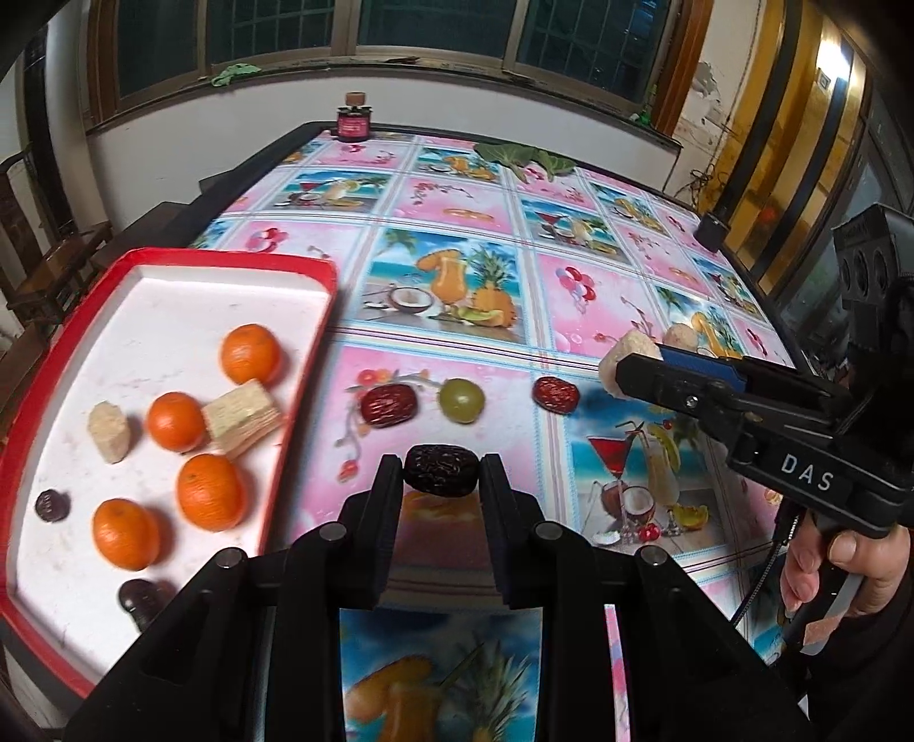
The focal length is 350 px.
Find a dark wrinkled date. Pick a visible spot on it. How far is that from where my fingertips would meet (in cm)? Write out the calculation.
Where the fingertips would meet: pixel (438, 465), depth: about 13.1 cm
Dark wrinkled date: pixel (436, 470), depth: about 12.0 cm
Forward = object depth - fingertip depth = 12.0 - 13.1 = -1.1 cm
Right of the fingertips: about -0.1 cm
Down from the fingertips: about -0.1 cm
Straight-line distance = sqrt(forward^2 + right^2 + down^2) = sqrt((-1.1)^2 + (-0.1)^2 + (-0.1)^2) = 1.1 cm
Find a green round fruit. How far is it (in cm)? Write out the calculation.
Location: (461, 400)
Edge pixels: (439, 390), (481, 411)
Size in the image = sqrt((481 - 439)^2 + (411 - 390)^2) = 47 px
Physical size: about 2.6 cm
Depth = focal length * physical size / size in the image = 350 * 2.6 / 47 = 19.4 cm
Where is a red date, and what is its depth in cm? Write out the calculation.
Location: (388, 405)
Edge pixels: (361, 412), (417, 398)
Size in the image = sqrt((417 - 361)^2 + (412 - 398)^2) = 58 px
Physical size: about 3.1 cm
Depth = focal length * physical size / size in the image = 350 * 3.1 / 58 = 18.7 cm
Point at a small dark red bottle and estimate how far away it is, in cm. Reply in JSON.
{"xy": [353, 119], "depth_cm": 45.7}
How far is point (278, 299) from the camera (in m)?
0.233
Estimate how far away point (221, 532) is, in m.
0.133
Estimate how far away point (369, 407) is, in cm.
18.0
